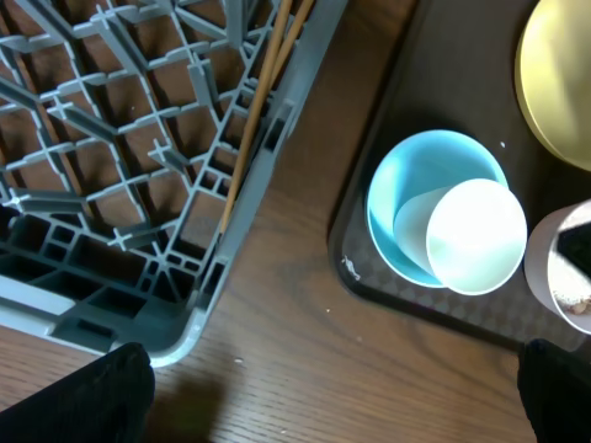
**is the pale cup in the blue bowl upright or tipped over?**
tipped on its side

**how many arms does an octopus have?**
eight

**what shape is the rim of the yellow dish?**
It looks round.

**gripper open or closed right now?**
open

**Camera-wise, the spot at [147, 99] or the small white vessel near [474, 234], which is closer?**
the small white vessel near [474, 234]

